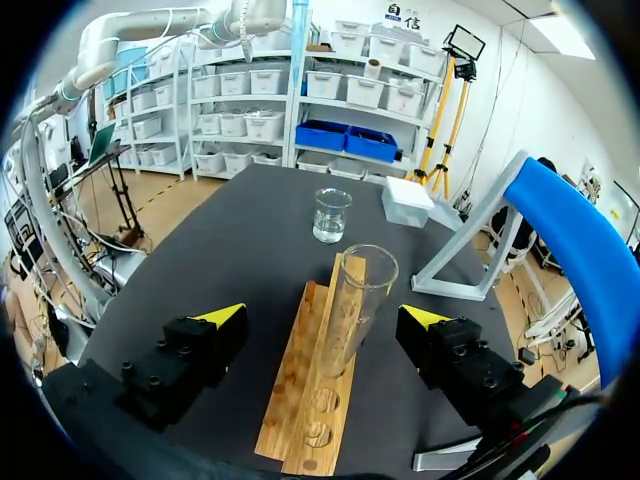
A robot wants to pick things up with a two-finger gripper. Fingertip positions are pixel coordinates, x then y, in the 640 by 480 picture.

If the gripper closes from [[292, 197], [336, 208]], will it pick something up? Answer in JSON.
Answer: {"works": false, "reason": "finger_hits_object"}

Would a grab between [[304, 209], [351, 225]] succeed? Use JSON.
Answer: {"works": true}

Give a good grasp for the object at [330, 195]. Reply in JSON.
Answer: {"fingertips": [[308, 208], [353, 215]]}

